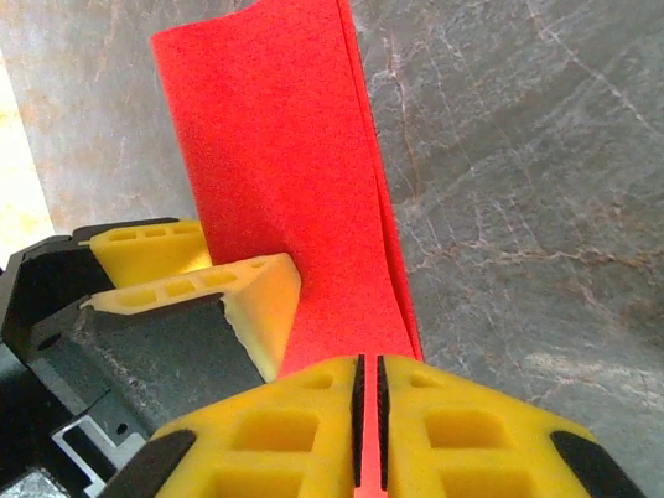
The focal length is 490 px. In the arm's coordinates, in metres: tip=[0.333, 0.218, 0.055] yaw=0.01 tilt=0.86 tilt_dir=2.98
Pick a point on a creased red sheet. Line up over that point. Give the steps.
Creased red sheet: pixel (264, 83)
Going straight down, the gripper lands at: (488, 310)
Offset right in the picture ≈ -0.084 m
Offset up in the picture ≈ 0.049 m
Picture right, in the arm's axes = (cos(yaw), sin(yaw)) = (cos(0.01), sin(0.01)) = (1.000, 0.010)
Picture up, in the arm's axes = (-sin(yaw), cos(yaw)) = (-0.010, 1.000)
Move = offset right · picture right + offset up · picture up = -0.084 · (1.000, 0.010) + 0.049 · (-0.010, 1.000) = (-0.084, 0.048) m
New position = tip + move = (0.333, 0.218) + (-0.084, 0.048) = (0.249, 0.266) m
Length of the move = √((-0.084)² + 0.048²) = 0.097 m
Lined up before the move (within 0.02 m)? 0.097 ≥ 0.02, so no
